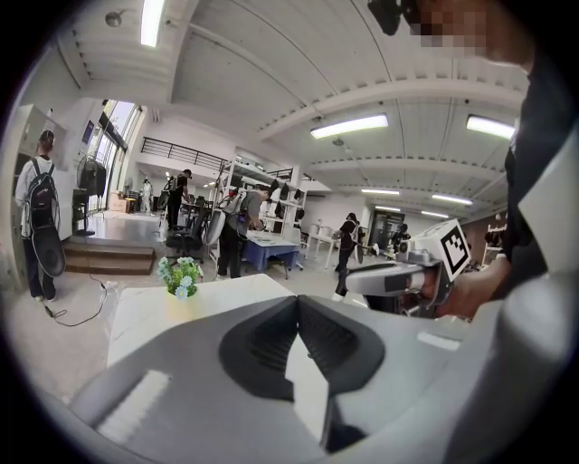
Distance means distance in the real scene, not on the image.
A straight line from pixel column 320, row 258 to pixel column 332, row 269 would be 0.91 m long.
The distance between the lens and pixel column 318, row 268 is 3.37 m.
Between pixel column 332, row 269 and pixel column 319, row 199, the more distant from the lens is pixel column 319, row 199.
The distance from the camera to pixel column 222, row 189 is 2.36 m.
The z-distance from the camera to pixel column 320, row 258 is 4.33 m.
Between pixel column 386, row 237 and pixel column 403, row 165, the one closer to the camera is pixel column 403, row 165.
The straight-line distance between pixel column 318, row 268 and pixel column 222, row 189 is 2.85 m.
